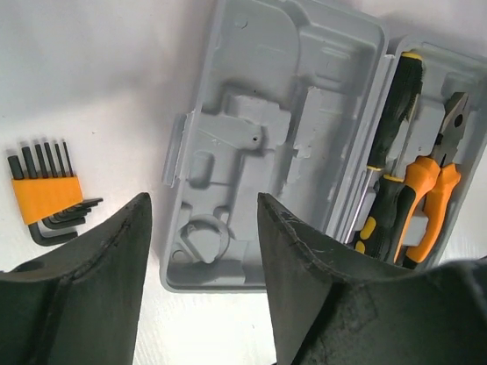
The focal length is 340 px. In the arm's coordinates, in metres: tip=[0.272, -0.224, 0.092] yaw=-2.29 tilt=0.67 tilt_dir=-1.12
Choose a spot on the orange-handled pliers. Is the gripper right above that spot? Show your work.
Orange-handled pliers: at (433, 176)
Going straight down, the gripper lands at: (171, 161)
Offset right in the picture ≈ 0.204 m
Offset up in the picture ≈ -0.028 m
Picture right, in the arm's axes = (cos(yaw), sin(yaw)) = (cos(-2.29), sin(-2.29)) = (-0.659, -0.752)
Picture up, in the arm's axes = (-sin(yaw), cos(yaw)) = (0.752, -0.659)
Move = offset right × picture right + offset up × picture up = 0.204 × (-0.659, -0.752) + (-0.028) × (0.752, -0.659) = (-0.155, -0.135) m
Goal = tip + move = (0.272, -0.224) + (-0.155, -0.135) = (0.117, -0.359) m
Distance to move = √((-0.155)² + (-0.135)²) = 0.206 m
Lined up (within 0.02 m)? 0.206 ≥ 0.02, so no
